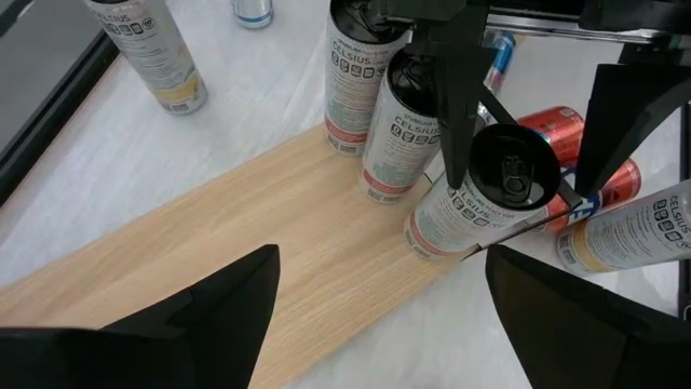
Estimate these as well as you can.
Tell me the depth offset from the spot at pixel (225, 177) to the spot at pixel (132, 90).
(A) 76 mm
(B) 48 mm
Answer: (A)
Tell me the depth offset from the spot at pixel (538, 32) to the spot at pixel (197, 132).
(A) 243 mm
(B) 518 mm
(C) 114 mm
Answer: (A)
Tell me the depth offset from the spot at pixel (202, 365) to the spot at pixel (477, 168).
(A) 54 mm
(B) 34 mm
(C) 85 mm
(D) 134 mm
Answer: (D)
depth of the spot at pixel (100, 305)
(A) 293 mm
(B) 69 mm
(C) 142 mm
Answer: (A)
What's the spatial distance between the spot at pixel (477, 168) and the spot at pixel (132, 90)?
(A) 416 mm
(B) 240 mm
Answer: (A)
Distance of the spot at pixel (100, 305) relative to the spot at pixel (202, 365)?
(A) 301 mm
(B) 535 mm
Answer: (A)
